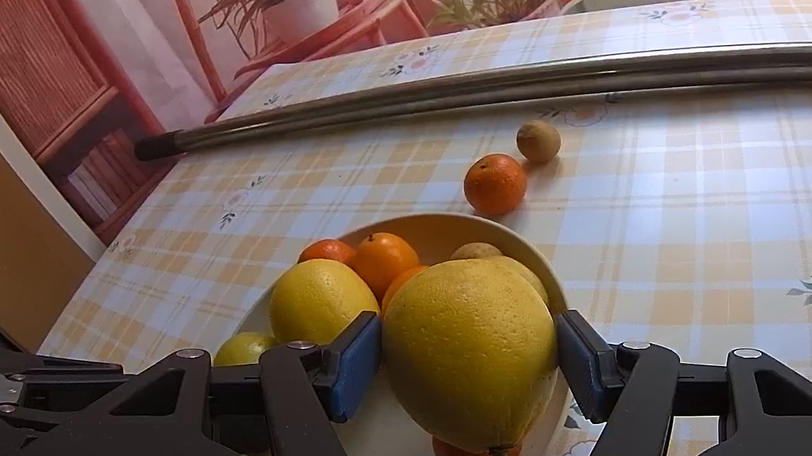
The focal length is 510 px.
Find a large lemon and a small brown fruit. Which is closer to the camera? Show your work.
Large lemon: pixel (468, 333), depth ≈ 11.7 cm
Small brown fruit: pixel (536, 139), depth ≈ 31.8 cm
Comparison: 11.7 < 31.8
Answer: large lemon
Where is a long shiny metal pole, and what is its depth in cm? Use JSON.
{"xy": [787, 62], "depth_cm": 29.0}
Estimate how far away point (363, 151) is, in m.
0.42
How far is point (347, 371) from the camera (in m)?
0.10
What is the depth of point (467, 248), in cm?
25.8
